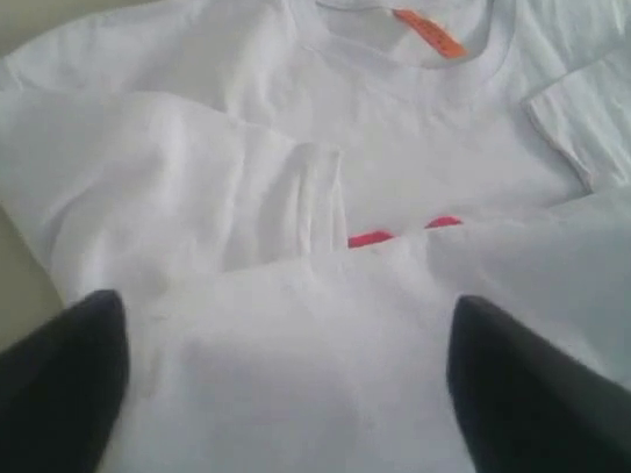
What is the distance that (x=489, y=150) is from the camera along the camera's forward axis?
0.34 meters

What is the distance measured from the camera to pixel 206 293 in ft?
0.80

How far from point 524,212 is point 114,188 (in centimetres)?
22.7

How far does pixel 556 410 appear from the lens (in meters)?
0.08

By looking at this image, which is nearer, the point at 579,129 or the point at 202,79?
the point at 202,79

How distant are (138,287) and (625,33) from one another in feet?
1.29

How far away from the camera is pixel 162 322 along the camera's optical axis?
0.23 metres

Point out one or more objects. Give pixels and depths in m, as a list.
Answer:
- tag [430, 33]: 0.344 m

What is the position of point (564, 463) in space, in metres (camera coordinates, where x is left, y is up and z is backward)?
(-0.034, -0.031, -0.081)

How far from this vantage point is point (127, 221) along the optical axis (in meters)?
0.24

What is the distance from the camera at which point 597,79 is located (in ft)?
1.30

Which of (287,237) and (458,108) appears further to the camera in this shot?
(458,108)

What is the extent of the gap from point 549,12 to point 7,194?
358 mm

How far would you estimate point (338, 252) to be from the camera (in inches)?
10.74

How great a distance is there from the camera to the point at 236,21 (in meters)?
0.29

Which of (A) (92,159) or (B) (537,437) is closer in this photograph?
(B) (537,437)

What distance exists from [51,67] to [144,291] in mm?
107

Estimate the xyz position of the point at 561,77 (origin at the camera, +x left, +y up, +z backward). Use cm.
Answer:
(-16.4, 10.7, -38.3)
